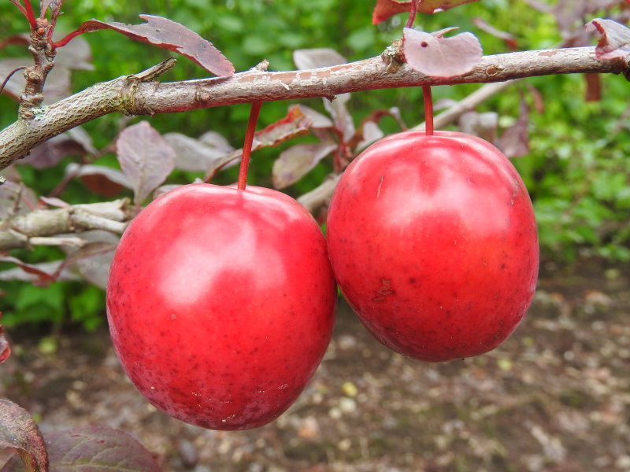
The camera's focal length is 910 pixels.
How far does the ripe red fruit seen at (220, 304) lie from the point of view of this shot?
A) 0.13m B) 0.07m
A)
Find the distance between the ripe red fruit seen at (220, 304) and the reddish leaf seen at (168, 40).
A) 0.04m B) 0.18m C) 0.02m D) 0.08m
A)
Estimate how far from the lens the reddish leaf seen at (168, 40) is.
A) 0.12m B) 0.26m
A)
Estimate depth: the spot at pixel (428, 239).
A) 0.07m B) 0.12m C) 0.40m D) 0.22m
B)
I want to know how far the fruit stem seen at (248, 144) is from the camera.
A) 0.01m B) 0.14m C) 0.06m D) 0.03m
B)
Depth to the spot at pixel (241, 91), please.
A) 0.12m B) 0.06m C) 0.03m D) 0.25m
A)
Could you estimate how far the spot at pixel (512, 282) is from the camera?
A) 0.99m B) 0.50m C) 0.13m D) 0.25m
C)
